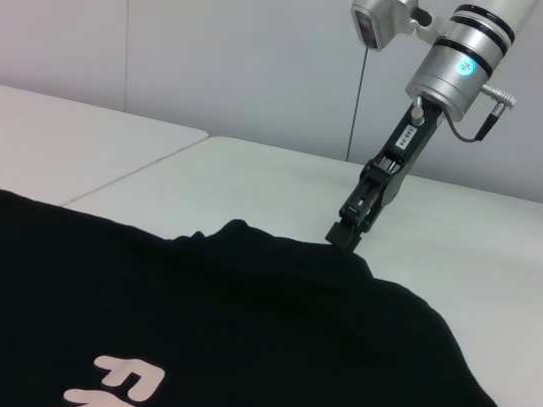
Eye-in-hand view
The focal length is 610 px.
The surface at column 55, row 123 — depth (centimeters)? 81.8
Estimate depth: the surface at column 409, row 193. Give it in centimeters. 74.9
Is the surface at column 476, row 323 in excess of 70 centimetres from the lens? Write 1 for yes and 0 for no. 0
